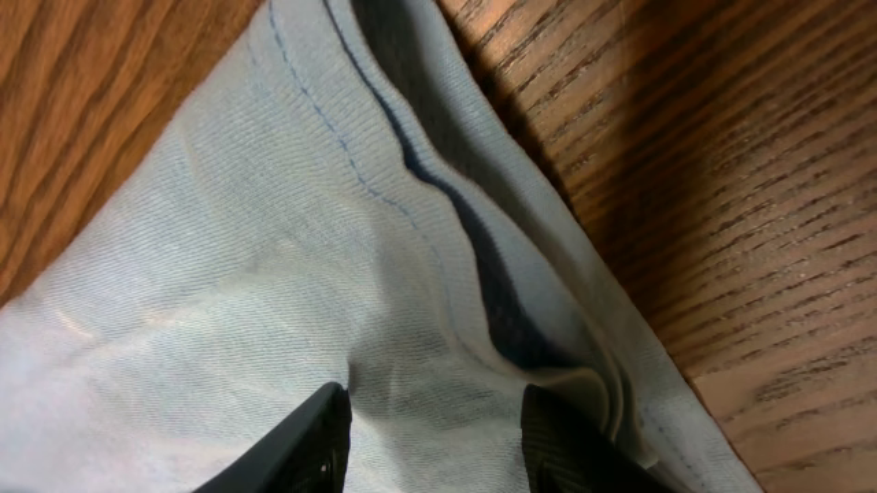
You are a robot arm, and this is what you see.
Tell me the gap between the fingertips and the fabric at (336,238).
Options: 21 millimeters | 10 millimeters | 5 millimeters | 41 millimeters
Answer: 41 millimeters
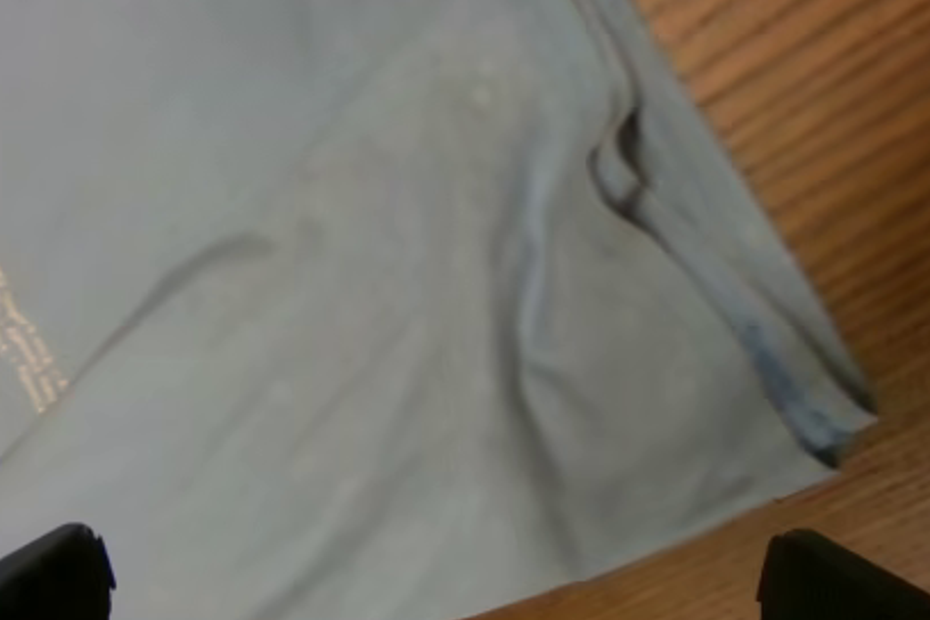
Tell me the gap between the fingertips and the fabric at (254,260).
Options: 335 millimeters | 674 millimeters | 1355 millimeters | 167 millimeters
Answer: 167 millimeters
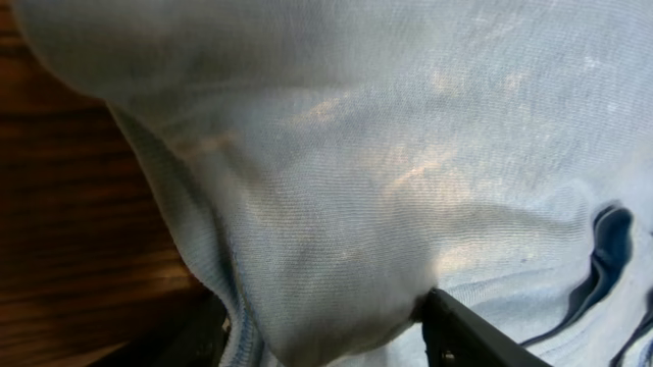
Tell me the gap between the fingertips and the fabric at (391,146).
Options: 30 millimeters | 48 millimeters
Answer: 48 millimeters
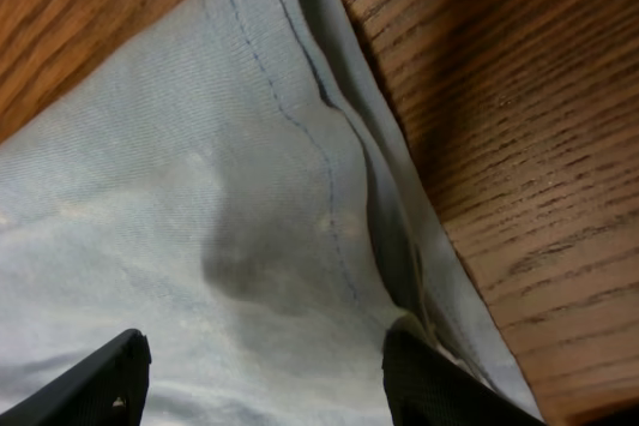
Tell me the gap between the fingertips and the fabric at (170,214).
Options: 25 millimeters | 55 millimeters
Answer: 55 millimeters
